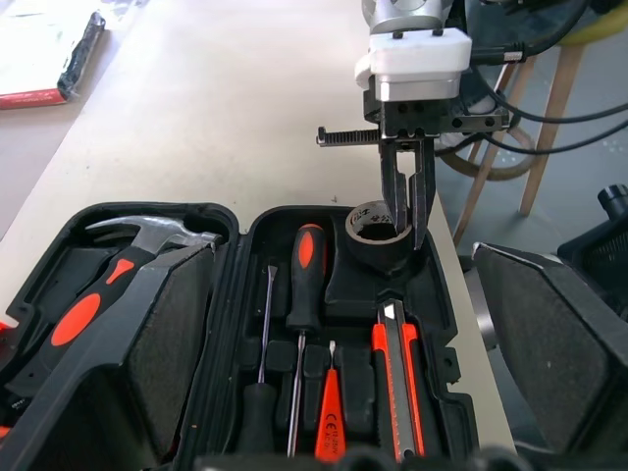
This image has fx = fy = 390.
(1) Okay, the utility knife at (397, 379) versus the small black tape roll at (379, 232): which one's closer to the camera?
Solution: The utility knife
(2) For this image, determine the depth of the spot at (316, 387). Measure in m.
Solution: 0.229 meters
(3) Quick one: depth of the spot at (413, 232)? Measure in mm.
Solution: 273 millimeters
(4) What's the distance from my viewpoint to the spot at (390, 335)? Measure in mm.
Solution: 249 millimeters
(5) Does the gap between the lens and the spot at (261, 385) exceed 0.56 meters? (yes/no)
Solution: No
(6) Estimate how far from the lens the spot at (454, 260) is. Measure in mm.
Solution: 303 millimeters
